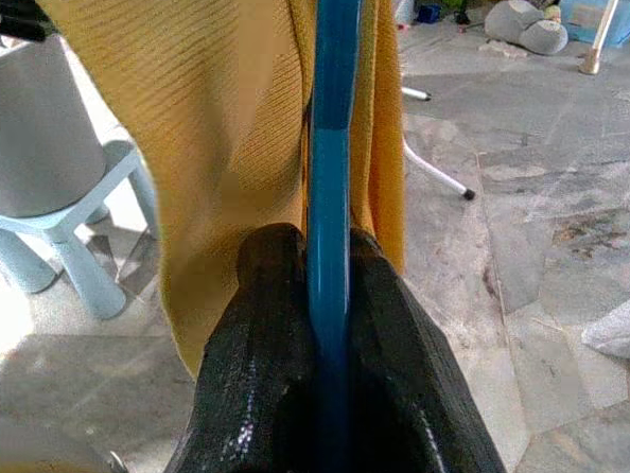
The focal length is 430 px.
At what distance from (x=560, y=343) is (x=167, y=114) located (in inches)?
39.68

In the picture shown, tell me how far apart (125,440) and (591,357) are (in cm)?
92.5

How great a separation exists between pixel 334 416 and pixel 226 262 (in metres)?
0.04

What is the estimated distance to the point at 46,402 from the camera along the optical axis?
0.86 meters

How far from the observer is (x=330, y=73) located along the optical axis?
71 mm

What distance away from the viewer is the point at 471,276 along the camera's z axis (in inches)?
40.13

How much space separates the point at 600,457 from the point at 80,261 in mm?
1049

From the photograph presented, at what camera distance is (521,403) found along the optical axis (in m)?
0.81

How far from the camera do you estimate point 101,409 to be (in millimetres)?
849

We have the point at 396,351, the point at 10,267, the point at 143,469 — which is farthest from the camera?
the point at 10,267

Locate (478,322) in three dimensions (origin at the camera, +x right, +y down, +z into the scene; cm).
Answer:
(35.3, 18.7, 93.3)

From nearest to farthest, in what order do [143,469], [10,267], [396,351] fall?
[396,351] < [143,469] < [10,267]

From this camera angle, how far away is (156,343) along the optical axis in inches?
37.17

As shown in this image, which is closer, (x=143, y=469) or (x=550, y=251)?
(x=143, y=469)

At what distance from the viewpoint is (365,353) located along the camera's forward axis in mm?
60

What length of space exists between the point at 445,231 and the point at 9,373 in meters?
1.06

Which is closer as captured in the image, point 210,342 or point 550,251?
point 210,342

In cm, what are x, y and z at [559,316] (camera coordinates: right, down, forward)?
(52.5, 17.2, 93.1)

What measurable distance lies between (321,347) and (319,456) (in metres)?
0.02

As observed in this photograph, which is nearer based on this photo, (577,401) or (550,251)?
(577,401)

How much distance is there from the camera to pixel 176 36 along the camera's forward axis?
62mm

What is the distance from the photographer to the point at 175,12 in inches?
2.41

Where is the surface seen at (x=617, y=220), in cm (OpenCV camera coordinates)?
(77.4, -4.2, 111.1)
